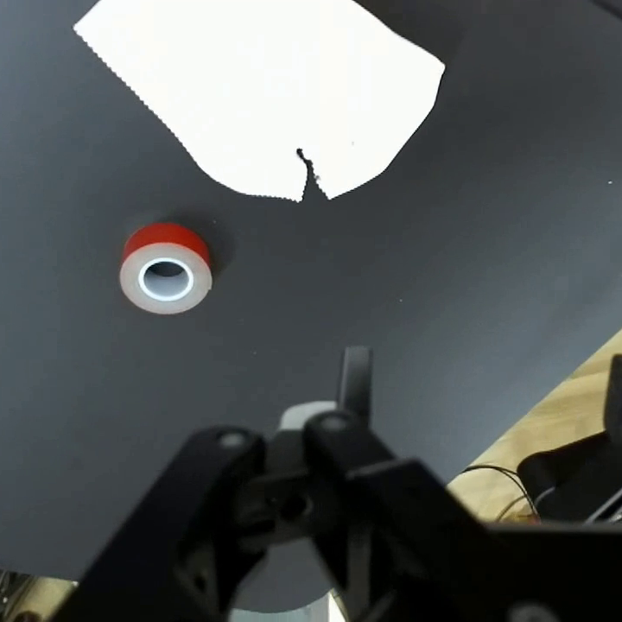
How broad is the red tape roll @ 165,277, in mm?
49 millimetres.

